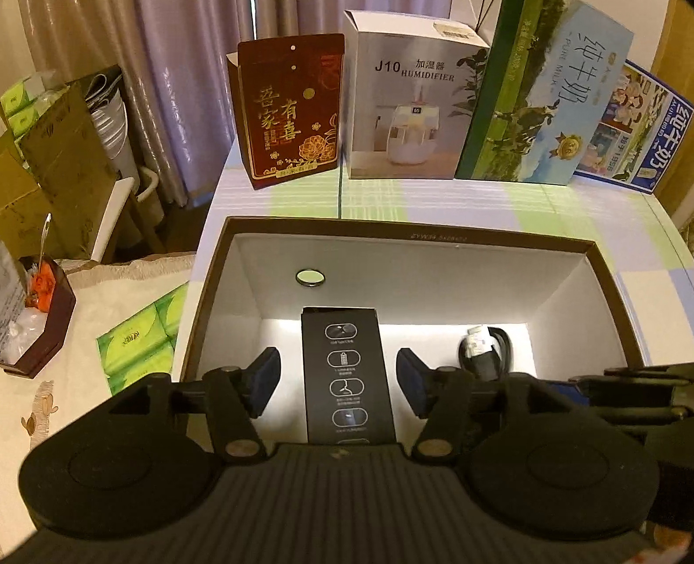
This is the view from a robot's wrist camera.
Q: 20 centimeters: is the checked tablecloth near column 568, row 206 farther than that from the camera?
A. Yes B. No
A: A.
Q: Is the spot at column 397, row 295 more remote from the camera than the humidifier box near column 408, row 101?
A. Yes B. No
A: B.
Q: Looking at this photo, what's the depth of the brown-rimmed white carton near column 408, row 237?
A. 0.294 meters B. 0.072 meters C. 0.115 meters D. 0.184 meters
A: D.
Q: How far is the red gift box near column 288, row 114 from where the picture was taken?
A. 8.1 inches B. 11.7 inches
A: B.
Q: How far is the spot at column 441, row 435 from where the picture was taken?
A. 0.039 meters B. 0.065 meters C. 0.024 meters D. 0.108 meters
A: B.
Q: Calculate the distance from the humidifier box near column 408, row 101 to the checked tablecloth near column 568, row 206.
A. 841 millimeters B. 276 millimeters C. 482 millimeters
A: B.
